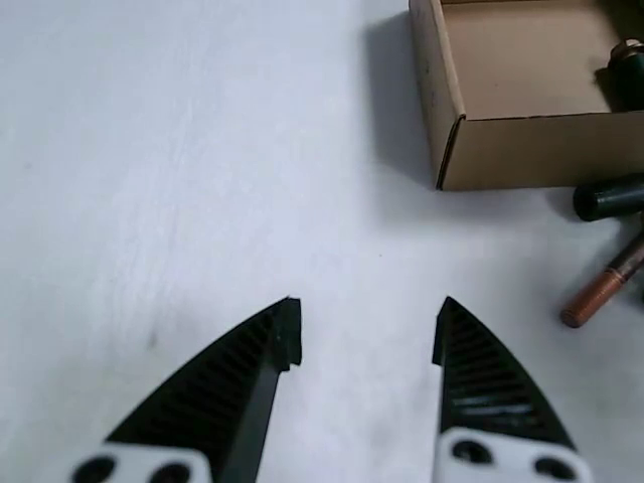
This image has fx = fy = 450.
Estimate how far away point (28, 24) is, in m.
0.320
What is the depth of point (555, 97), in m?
0.253
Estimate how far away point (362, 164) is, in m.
0.239
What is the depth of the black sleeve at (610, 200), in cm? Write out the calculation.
True size ≈ 1.7 cm
Edge pixels: (606, 180), (614, 216)
Apparent size = √((614 - 606)² + (216 - 180)²) = 37 px
Depth = focal length × true size / apparent size = 450 × 1.7 / 37 = 20.7 cm
